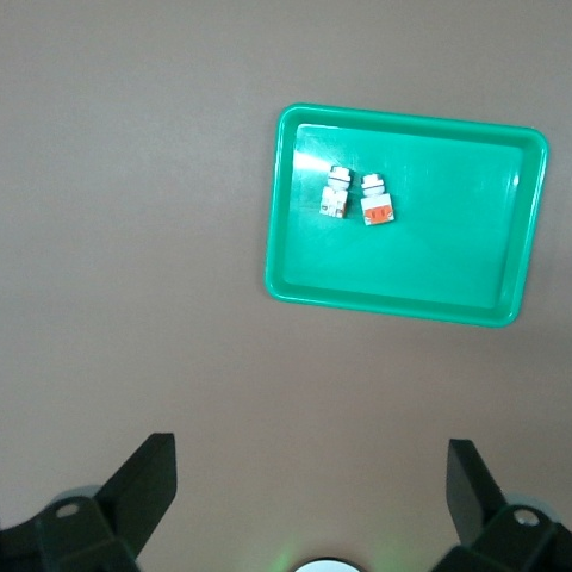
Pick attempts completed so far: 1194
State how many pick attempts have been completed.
1194 pick attempts

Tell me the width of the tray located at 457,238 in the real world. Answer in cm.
33.6

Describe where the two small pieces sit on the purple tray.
The tray is green, not purple, and the two small pieces sit side by side in its left half.

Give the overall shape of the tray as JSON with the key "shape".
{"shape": "rounded rectangle"}

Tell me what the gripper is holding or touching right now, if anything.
Nothing

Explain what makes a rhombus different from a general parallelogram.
A rhombus has four sides of equal length, while a general parallelogram only needs its opposite sides to be equal.

